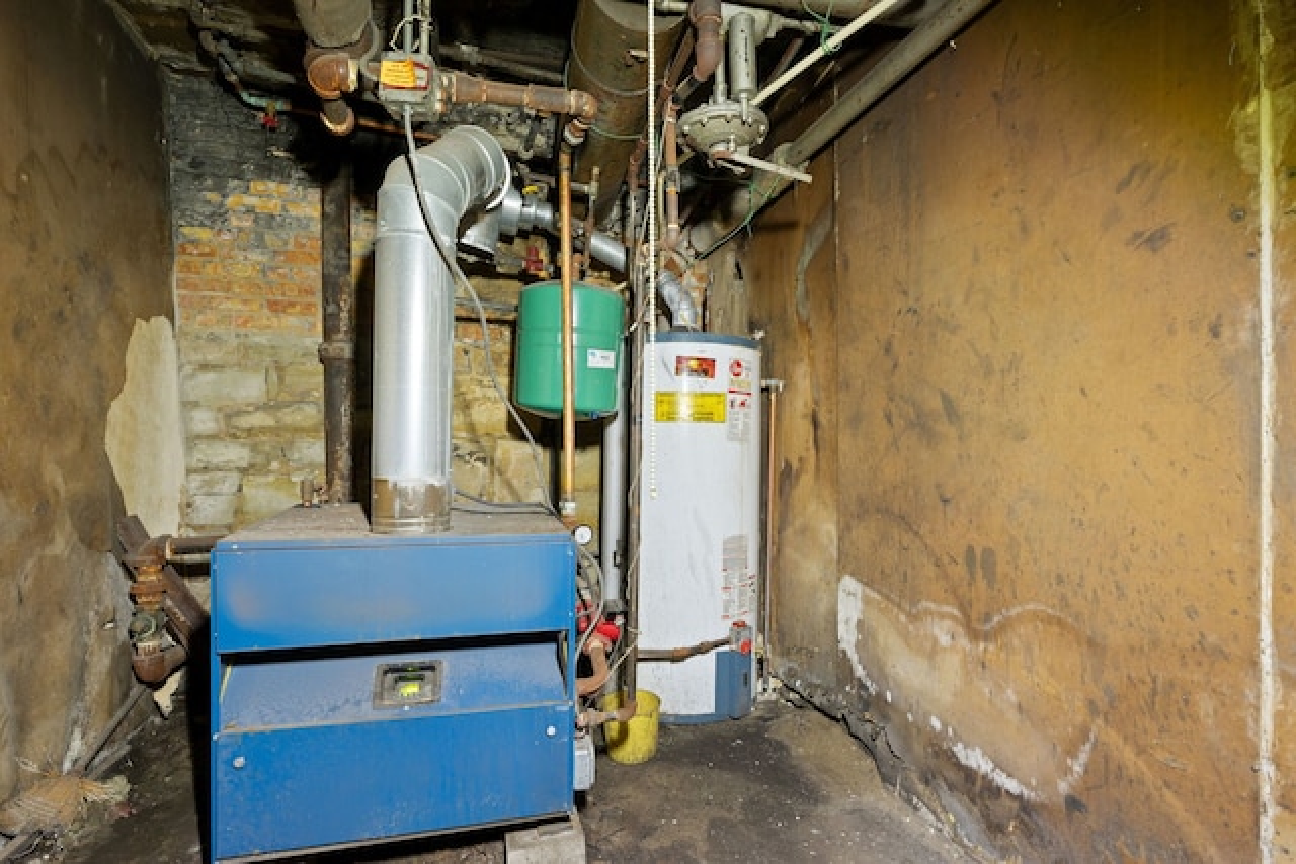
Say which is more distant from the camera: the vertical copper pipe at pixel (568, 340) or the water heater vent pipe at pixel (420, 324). The vertical copper pipe
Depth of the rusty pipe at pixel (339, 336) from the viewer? 243 cm
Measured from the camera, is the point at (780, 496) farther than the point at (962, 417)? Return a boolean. True
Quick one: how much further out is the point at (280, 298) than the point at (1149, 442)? 115 cm
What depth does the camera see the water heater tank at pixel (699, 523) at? 224 cm
